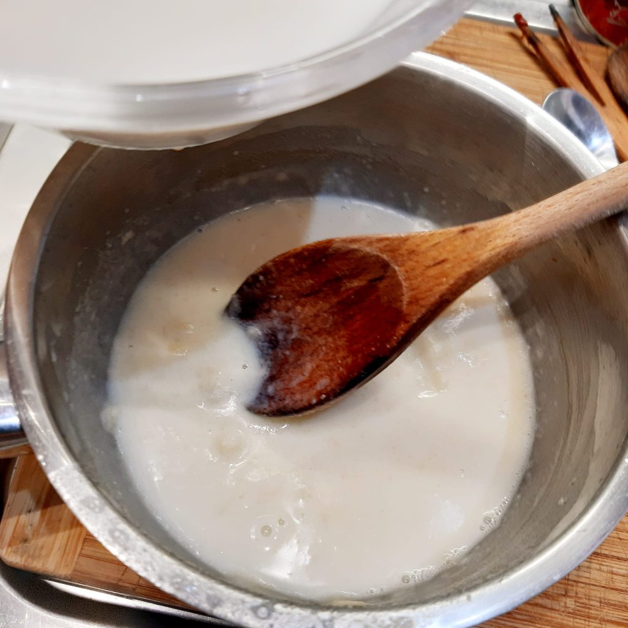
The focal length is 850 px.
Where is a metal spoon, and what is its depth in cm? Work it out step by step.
Location: (582, 123)
Opposite edges: (553, 91), (618, 162)
Size in pixels = sqrt((618 - 553)^2 + (162 - 91)^2) = 96 px
Real size: about 4.6 cm
Distance from the camera = focal length * real size / size in pixels = 850 * 4.6 / 96 = 40.7 cm
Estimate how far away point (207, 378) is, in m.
0.38
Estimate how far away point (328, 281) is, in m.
0.36
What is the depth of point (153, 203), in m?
0.39
